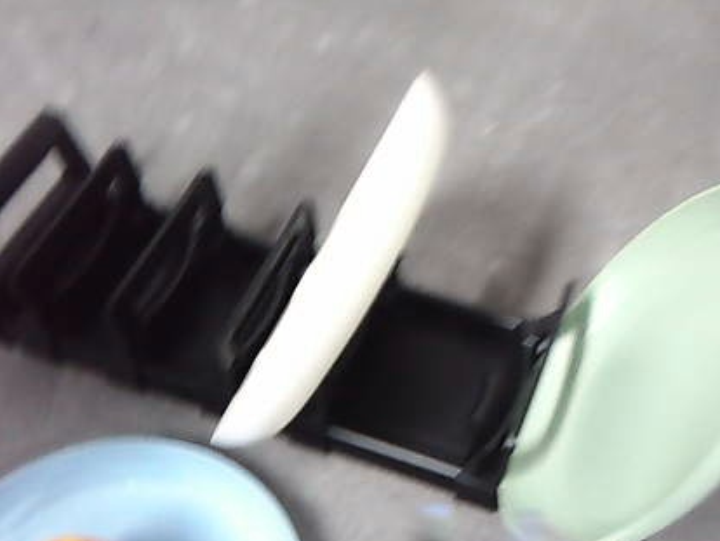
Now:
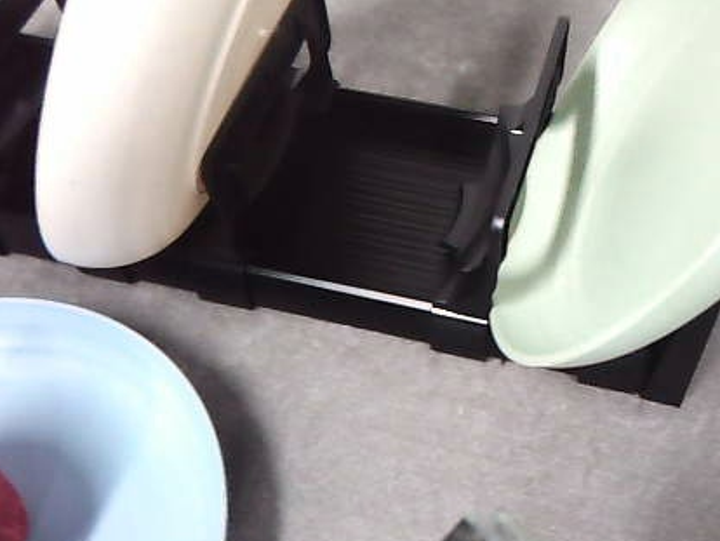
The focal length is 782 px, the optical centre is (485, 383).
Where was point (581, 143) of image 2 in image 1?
[577, 352]
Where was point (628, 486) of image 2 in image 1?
out of view
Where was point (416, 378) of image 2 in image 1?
[442, 520]
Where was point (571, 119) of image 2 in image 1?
[570, 333]
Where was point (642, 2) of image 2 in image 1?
[627, 263]
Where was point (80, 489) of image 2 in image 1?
out of view
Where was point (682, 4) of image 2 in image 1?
[654, 275]
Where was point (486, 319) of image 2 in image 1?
[496, 489]
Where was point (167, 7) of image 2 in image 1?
[326, 339]
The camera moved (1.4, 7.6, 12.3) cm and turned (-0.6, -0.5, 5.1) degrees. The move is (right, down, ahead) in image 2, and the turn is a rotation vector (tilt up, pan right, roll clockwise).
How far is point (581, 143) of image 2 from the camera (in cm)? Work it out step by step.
Match in image 1: (577, 352)
Lens distortion: small
Without the rotation = (577, 352) rotated by (0.6, 0.5, -5.1) degrees = (580, 335)
Disparity in y = 335 − 143 = 192 px
Pixels from centre = 335 − 383 = -48 px
Depth = (focal length × move down − pixels from centre × move ahead) ÷ disparity = (782 × 7.6 − (-48) × 12.3) ÷ 192 = (5943.2 − (-590.4)) ÷ 192 = 6533.6 ÷ 192 = 34.0 cm
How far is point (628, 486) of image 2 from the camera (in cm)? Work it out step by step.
Match in image 1: out of view, so can't triangulate
Depth ≈ 28.9 cm
